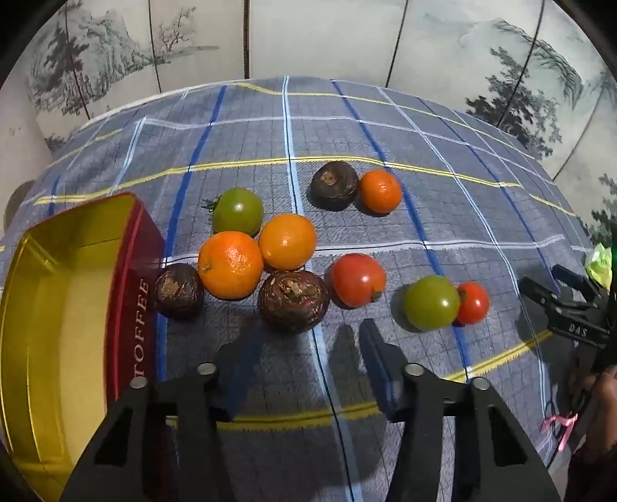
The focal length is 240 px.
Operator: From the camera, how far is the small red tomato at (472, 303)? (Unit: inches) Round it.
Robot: roughly 5 inches
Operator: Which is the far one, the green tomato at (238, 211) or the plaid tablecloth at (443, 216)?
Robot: the plaid tablecloth
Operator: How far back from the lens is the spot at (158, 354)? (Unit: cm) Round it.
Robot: roughly 12 centimeters
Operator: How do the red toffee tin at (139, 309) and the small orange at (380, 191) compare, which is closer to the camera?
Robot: the red toffee tin
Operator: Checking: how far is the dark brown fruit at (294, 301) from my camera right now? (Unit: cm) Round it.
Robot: roughly 12 centimeters
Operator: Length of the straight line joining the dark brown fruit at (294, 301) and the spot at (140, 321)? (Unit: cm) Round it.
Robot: roughly 9 centimeters
